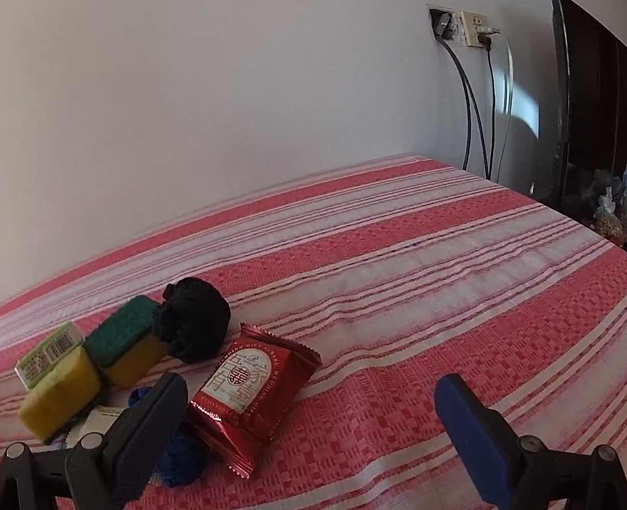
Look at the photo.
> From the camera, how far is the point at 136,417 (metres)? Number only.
0.071
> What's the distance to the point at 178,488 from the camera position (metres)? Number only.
0.114
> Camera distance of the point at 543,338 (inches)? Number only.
6.0
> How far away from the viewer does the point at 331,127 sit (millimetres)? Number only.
492
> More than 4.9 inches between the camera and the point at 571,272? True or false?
True.
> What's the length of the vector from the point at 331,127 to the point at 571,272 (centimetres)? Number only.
41.4
